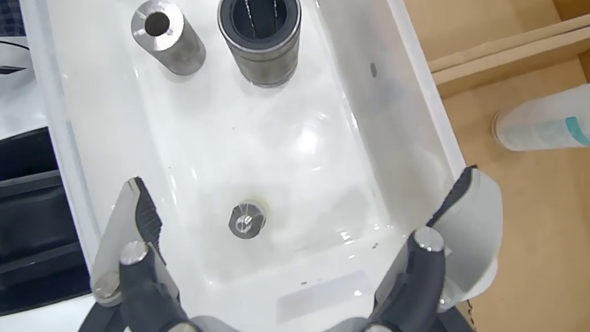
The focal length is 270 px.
Q: Would a person facing the camera need to reach to their left to get the small white bottle @ (570, 122)?
a) no
b) yes
A: b
Q: Which way should the camera pan to push the small white bottle @ (570, 122) out of the frame as quickly as possible: right or left?
a) right
b) left
A: b
